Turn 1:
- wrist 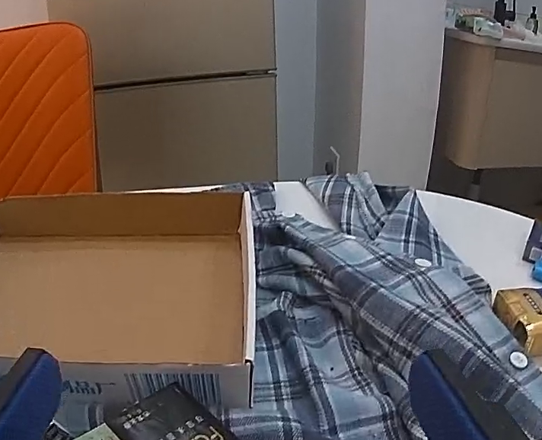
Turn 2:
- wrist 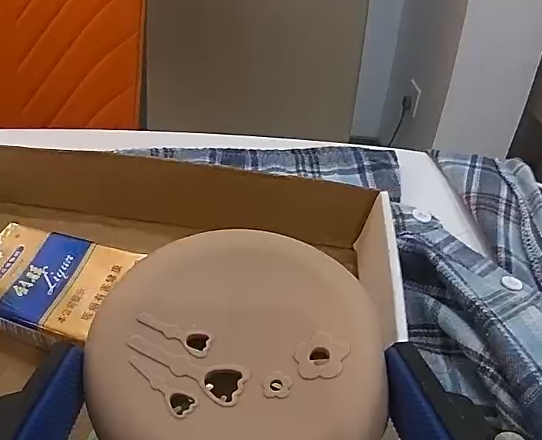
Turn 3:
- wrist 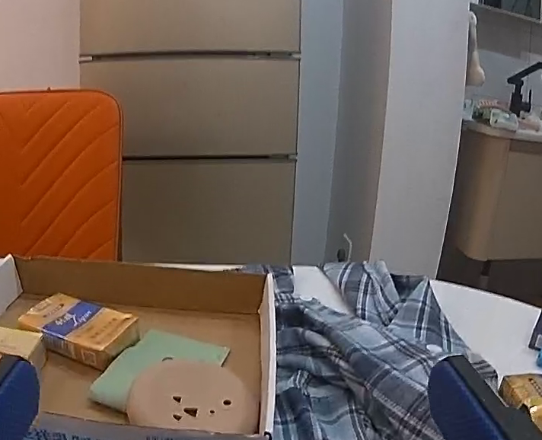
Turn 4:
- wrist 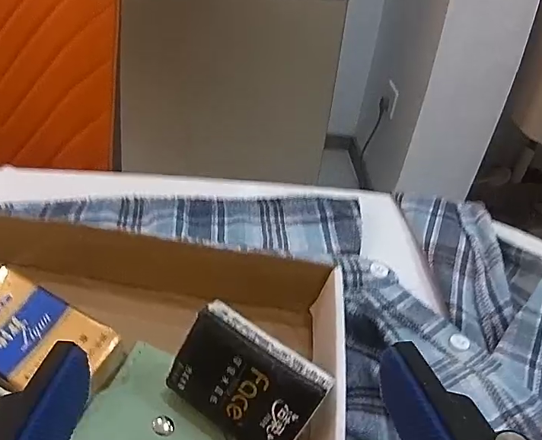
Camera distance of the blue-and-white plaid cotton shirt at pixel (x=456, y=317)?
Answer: 26.4cm
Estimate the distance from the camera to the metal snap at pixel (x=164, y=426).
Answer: 19.4cm
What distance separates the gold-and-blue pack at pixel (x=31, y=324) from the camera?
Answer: 20.7cm
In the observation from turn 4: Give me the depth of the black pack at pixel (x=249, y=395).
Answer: 18.1cm
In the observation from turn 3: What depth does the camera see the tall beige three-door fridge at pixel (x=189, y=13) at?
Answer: 96.4cm
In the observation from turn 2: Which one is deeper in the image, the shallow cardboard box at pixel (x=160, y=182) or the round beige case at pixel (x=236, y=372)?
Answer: The shallow cardboard box
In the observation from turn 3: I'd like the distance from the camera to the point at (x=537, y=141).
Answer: 122.6cm
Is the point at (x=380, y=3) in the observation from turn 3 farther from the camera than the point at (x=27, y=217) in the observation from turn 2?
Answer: Yes
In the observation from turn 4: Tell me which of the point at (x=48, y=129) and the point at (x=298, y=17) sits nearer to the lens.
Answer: The point at (x=48, y=129)
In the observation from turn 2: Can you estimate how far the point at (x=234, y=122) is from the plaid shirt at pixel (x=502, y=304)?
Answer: 87.6cm
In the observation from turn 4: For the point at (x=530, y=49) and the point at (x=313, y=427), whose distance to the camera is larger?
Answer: The point at (x=530, y=49)
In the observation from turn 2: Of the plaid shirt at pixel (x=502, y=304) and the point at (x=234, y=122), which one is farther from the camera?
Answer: The point at (x=234, y=122)
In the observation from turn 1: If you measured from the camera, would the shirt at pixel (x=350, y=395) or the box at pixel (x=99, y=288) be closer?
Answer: The shirt
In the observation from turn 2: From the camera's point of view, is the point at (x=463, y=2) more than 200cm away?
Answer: No
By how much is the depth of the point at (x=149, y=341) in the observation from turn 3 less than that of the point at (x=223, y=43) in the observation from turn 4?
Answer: 53.2cm
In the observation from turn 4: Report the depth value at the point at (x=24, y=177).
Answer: 32.6cm
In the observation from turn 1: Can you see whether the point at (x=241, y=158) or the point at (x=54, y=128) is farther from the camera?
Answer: The point at (x=241, y=158)
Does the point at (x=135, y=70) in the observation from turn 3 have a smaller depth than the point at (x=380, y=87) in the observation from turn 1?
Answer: Yes
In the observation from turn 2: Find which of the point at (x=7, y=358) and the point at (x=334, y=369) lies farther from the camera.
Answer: The point at (x=7, y=358)
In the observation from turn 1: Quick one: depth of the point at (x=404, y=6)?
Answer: 108.4cm
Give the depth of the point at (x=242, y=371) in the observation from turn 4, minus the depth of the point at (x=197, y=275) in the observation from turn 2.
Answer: 6.1cm
